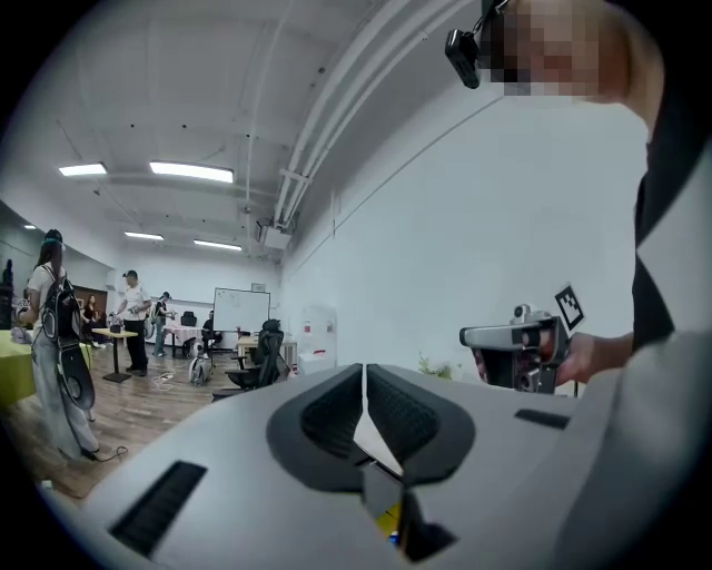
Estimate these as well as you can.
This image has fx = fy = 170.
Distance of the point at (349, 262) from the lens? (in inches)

Roughly 57.3 inches.

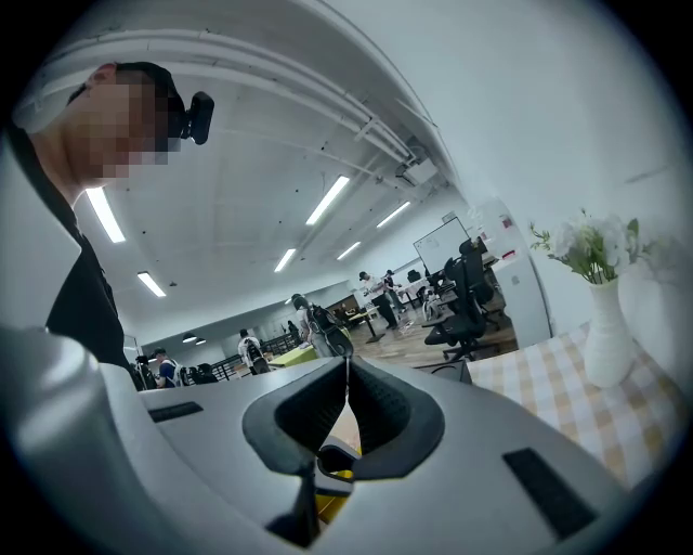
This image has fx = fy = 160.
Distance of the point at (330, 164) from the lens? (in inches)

Roughly 111.0 inches.

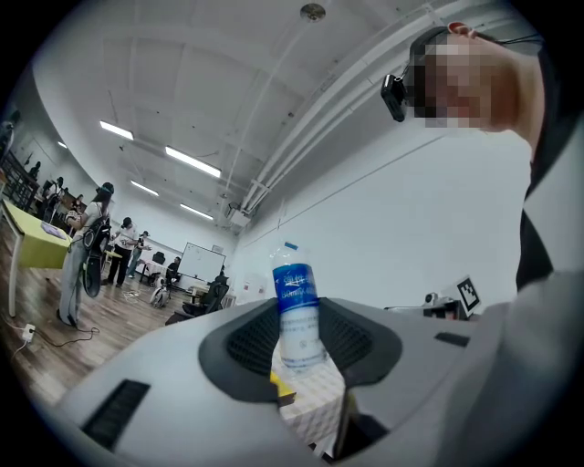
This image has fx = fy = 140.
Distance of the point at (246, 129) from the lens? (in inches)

Roughly 62.8 inches.

